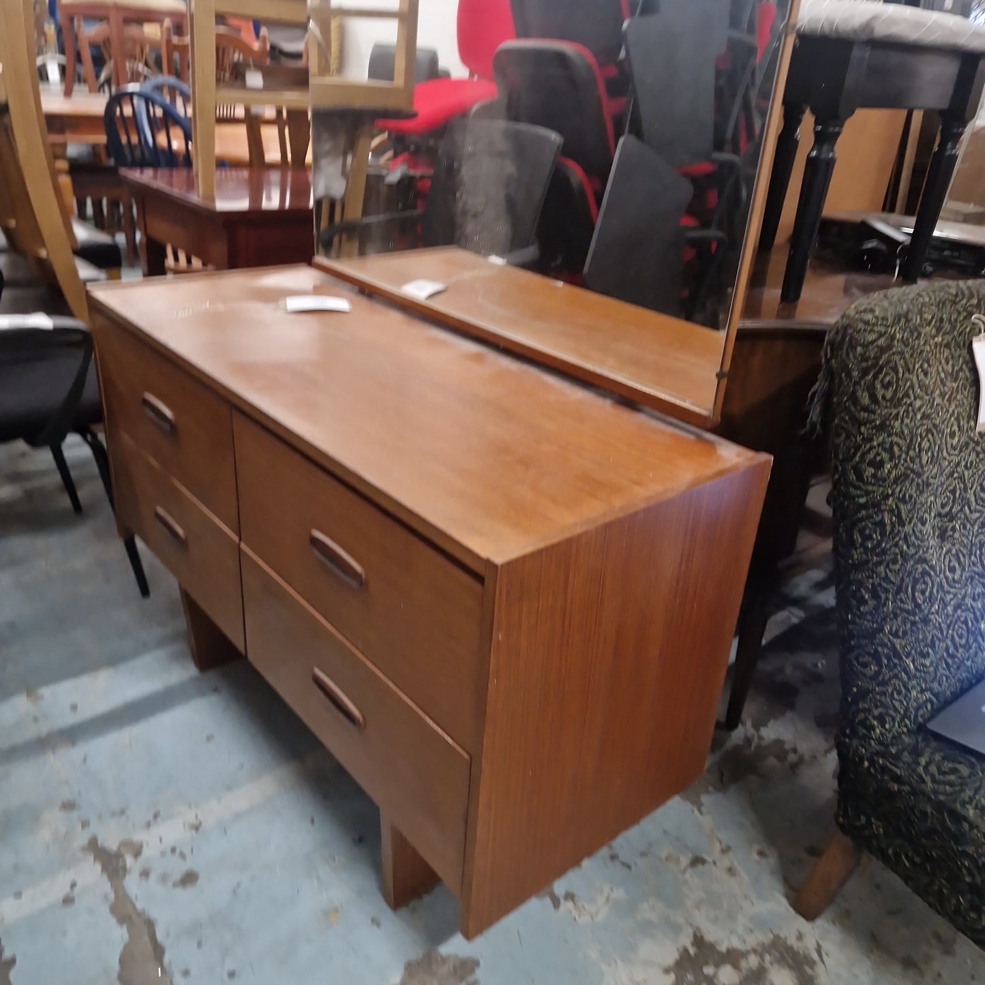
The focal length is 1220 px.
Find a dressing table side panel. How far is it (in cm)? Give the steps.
Location: (604, 683)
Edge pixels: (466, 935), (750, 458)
Apparent span = sqrt((750 - 466)^2 + (935 - 458)^2) = 555 px
True span: about 53.8 cm
Depth = focal length * true span / apparent span = 1220 * 53.8 / 555 = 118.3 cm
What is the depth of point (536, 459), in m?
1.188
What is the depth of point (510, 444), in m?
1.219
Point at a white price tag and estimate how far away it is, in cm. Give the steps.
Location: (314, 303)
Edge pixels: (281, 302), (351, 305)
Apparent span = sqrt((351 - 281)^2 + (305 - 302)^2) = 70 px
True span: about 9.0 cm
Depth = focal length * true span / apparent span = 1220 * 9.0 / 70 = 156.9 cm
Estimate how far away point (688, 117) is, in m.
1.269
